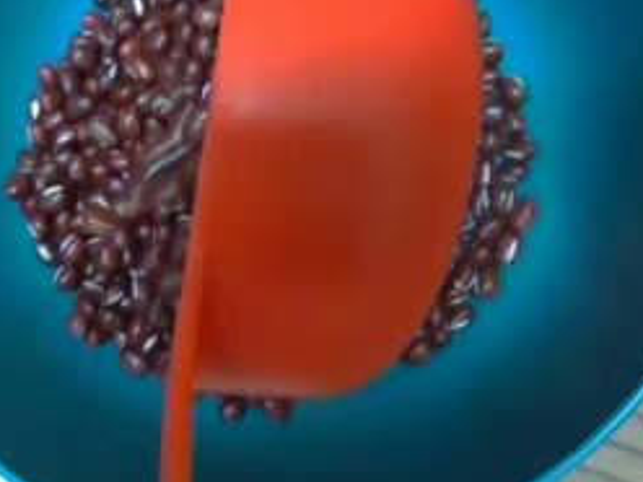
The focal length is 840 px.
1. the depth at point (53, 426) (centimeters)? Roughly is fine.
17
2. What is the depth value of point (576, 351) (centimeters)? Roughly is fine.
17
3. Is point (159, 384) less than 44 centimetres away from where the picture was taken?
yes
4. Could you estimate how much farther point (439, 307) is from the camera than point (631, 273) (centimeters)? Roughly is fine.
3
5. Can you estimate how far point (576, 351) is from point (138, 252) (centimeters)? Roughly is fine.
10
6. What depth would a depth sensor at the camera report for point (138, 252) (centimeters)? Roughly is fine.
20
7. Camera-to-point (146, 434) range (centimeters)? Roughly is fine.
19
